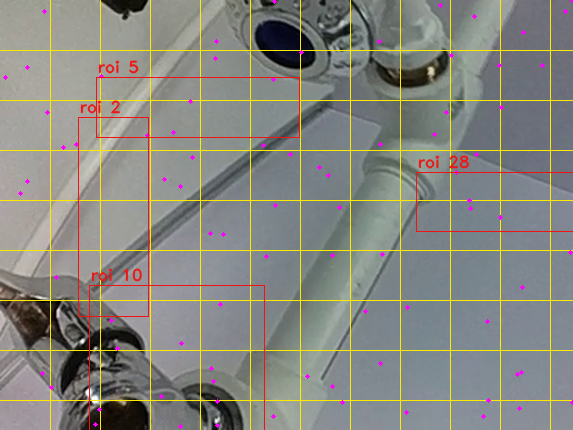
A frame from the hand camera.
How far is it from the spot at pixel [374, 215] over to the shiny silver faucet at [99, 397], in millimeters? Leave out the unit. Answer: 125
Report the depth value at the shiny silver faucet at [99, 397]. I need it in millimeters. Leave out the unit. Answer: 99
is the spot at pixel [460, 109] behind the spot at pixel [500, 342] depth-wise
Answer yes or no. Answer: no
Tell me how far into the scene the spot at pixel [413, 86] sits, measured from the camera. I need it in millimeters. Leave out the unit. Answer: 183
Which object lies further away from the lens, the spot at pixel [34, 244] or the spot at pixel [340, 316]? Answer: spot at pixel [34, 244]
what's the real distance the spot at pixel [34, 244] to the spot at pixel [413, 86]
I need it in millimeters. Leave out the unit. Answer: 470
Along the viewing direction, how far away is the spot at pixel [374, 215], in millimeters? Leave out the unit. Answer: 195
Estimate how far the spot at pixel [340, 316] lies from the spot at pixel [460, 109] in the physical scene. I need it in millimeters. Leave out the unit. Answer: 94
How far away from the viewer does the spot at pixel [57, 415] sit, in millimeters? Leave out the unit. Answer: 537
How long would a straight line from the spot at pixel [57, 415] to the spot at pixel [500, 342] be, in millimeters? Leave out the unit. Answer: 546
